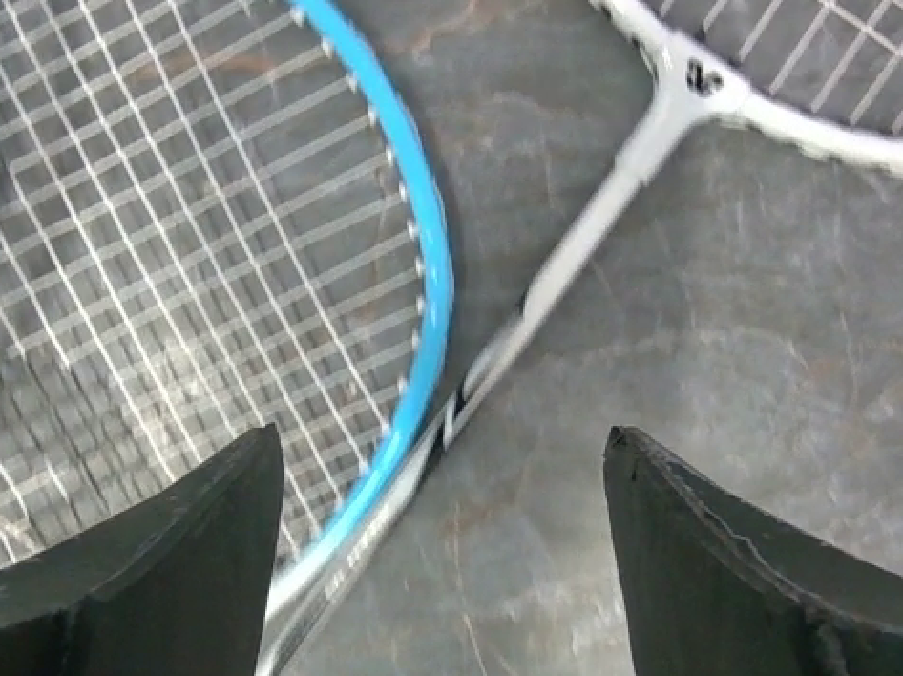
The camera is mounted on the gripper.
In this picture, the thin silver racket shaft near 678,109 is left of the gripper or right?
Right, as far as I can tell.

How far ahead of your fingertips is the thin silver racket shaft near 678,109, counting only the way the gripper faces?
0.075 metres.

